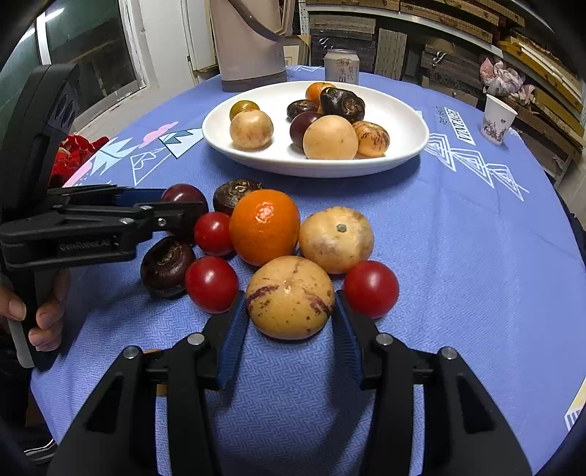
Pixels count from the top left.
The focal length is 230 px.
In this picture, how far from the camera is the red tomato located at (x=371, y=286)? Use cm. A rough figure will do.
Roughly 10 cm
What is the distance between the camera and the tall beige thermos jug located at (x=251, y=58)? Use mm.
Roughly 344 mm
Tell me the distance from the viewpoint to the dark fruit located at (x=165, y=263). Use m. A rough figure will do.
Roughly 0.13 m
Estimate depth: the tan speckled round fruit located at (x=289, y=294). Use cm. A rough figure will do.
Roughly 10 cm
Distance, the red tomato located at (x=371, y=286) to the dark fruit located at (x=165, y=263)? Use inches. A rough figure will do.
Roughly 5 in
